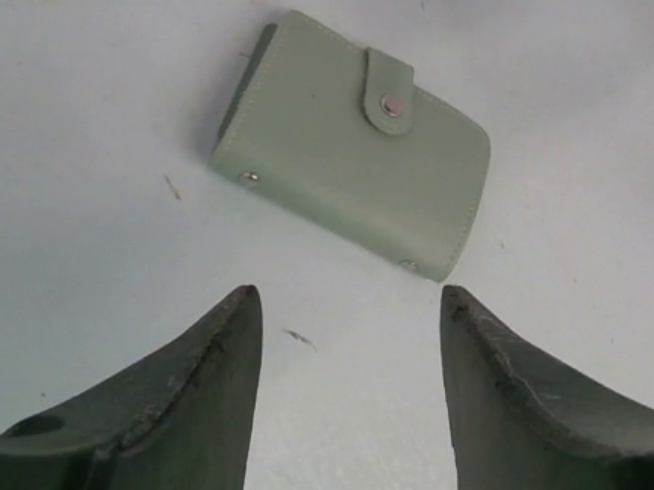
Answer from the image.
Q1. Set the gripper width for the grey-green case: how wide is it?
A. 1.5 in
B. 4.3 in
C. 7.2 in
D. 2.6 in
A1. B. 4.3 in

Q2. How far is the grey-green case from me, looking through this camera?
A. 6.9 in
B. 9.8 in
A2. B. 9.8 in

